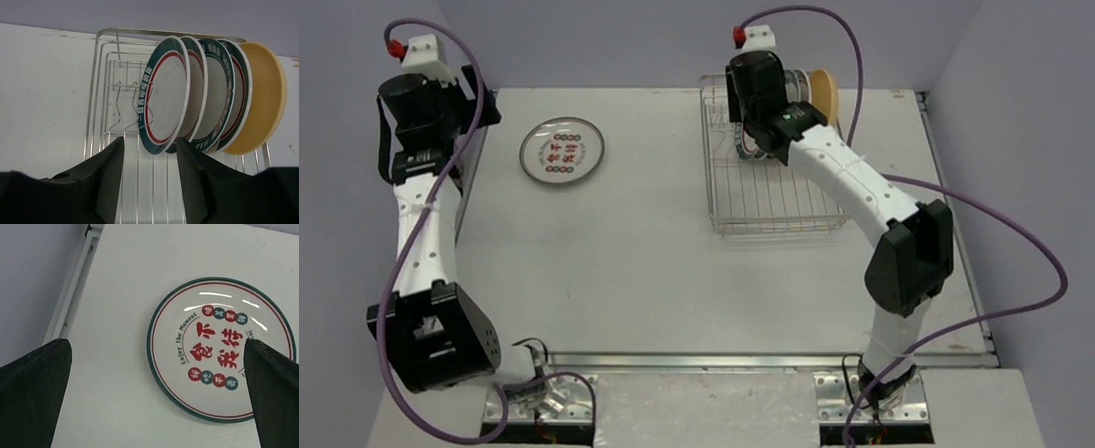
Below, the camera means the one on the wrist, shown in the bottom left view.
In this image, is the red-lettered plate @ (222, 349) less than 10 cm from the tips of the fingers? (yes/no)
No.

